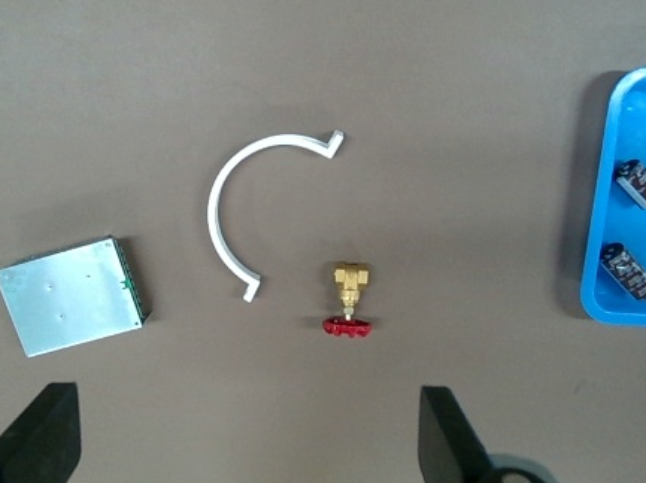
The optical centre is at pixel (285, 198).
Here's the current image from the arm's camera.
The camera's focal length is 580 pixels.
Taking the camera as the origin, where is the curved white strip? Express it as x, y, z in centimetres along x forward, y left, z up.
(58.0, -1.4, 5.8)

